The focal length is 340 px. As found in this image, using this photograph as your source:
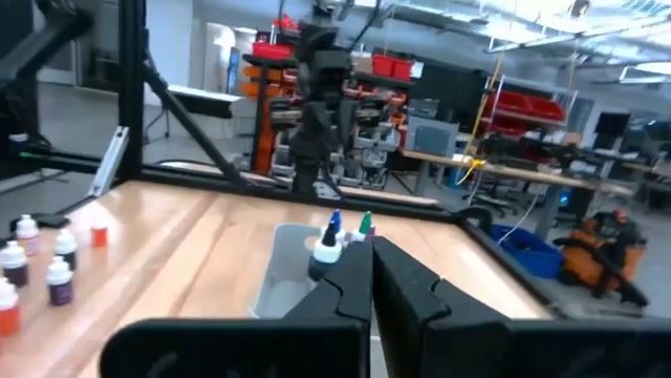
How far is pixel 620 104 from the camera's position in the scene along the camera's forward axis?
4.792 m

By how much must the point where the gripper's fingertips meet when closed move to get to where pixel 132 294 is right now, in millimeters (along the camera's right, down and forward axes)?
(-234, 94, 258)

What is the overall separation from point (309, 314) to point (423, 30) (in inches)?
214.01

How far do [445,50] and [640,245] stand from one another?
355.6cm

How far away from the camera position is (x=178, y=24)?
4571mm

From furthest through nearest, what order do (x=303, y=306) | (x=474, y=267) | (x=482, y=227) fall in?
(x=482, y=227)
(x=474, y=267)
(x=303, y=306)

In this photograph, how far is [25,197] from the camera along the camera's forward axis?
7.814ft

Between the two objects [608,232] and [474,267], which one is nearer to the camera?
[474,267]

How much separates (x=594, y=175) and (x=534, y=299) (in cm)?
345.6

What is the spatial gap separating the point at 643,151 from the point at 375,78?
4110mm

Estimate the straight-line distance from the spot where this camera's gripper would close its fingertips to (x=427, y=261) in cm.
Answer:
50.0

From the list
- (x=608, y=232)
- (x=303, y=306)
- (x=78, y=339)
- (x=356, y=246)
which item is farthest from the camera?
(x=608, y=232)

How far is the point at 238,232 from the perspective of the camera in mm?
556

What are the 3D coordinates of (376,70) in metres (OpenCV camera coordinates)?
(0.261, -0.792, 2.229)

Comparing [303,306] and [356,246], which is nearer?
[303,306]

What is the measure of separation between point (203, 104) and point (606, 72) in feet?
18.053

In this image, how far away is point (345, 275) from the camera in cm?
7.7

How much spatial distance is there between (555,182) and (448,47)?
10.437ft

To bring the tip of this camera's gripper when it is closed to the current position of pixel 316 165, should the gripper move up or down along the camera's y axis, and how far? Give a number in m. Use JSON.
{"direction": "up", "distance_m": 0.074}

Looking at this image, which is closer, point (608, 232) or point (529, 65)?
point (608, 232)

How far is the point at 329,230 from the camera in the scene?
1.174 ft

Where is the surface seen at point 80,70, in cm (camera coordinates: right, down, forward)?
(-347.6, -162.6, 453.0)

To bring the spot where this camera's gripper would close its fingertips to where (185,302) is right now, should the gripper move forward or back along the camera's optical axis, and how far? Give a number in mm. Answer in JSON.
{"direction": "forward", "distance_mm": 262}

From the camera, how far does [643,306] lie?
7.707 feet

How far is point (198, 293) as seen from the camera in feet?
1.276

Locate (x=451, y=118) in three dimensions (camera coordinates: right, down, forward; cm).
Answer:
(155.7, -99.8, 461.7)

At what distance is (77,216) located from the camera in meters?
0.509
